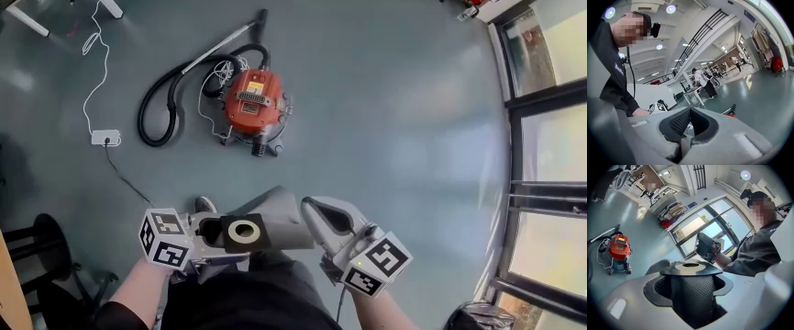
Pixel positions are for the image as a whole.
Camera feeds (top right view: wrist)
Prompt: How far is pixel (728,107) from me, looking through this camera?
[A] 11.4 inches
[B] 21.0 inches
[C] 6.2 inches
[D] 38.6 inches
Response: D

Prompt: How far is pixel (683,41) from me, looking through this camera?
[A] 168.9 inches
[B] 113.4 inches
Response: A

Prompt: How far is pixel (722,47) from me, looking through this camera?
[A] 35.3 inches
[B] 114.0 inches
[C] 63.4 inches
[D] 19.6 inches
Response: B

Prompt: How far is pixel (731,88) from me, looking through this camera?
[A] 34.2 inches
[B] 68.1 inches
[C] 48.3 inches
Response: B

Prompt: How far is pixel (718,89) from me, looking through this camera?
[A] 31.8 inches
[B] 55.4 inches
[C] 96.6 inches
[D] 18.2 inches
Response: C

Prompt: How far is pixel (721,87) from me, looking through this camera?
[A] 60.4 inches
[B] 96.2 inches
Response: B

